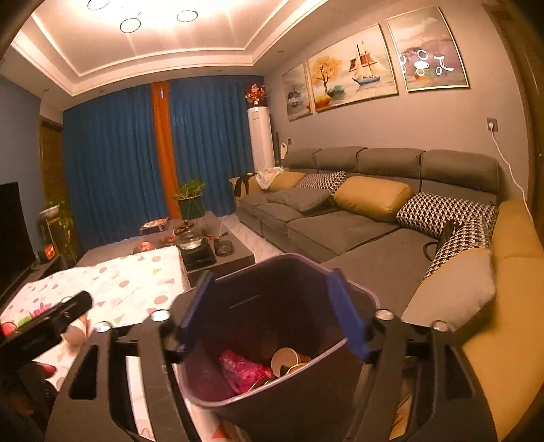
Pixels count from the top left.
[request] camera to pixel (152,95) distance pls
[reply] About 96.2 inches
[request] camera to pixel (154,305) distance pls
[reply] About 13.6 inches
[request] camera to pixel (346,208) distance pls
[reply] About 63.2 inches
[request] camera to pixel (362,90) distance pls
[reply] About 63.5 inches
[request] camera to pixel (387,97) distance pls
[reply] About 55.4 inches
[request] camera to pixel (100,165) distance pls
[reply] About 91.3 inches
